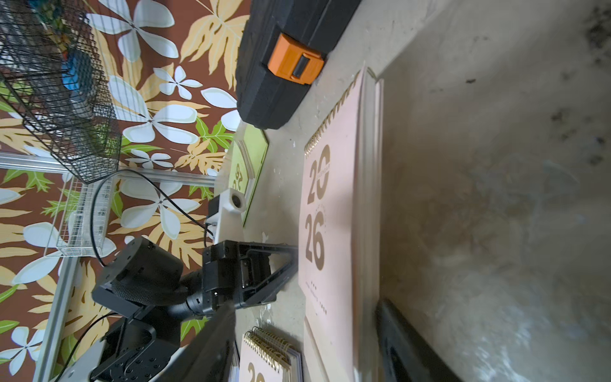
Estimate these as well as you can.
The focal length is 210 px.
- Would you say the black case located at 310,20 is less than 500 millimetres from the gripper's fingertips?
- yes
